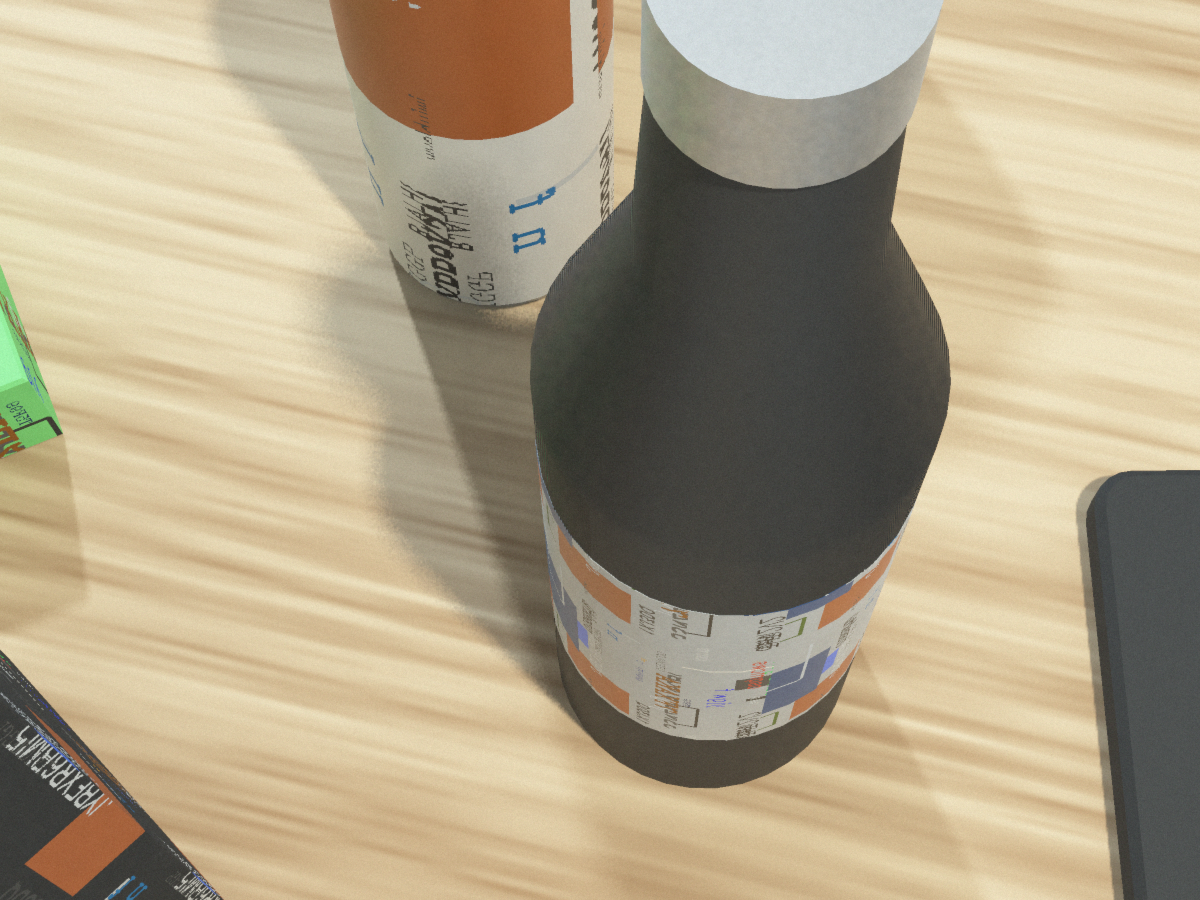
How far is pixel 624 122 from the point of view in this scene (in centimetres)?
45.6

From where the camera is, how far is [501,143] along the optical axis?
1.215 feet

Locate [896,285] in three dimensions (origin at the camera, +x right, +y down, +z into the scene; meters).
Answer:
(0.037, -0.021, 0.248)

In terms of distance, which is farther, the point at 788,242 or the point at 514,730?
the point at 514,730

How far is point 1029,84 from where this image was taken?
1.504ft

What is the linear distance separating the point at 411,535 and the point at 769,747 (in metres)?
0.093

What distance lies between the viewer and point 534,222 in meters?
0.402

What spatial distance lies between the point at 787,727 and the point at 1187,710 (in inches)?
3.35

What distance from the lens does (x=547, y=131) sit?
373 mm

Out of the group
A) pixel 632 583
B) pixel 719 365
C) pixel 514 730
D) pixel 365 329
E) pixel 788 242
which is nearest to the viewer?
pixel 788 242

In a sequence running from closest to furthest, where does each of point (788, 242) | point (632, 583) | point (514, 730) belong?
point (788, 242), point (632, 583), point (514, 730)

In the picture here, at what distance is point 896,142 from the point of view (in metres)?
0.210

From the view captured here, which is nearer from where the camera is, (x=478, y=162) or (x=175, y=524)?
(x=478, y=162)

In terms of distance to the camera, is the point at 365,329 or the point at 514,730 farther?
the point at 365,329

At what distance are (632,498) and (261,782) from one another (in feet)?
0.534

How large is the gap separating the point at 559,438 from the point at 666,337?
35mm

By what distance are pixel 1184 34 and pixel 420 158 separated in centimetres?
19.7

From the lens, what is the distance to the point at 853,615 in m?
0.316

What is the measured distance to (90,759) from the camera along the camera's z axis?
0.353m

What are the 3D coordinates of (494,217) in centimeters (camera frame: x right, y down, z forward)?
(-2.1, -4.7, 39.6)

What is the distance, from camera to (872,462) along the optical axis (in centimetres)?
26.1

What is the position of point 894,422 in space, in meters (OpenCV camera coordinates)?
(0.039, -0.004, 0.260)

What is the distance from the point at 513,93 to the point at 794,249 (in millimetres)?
151
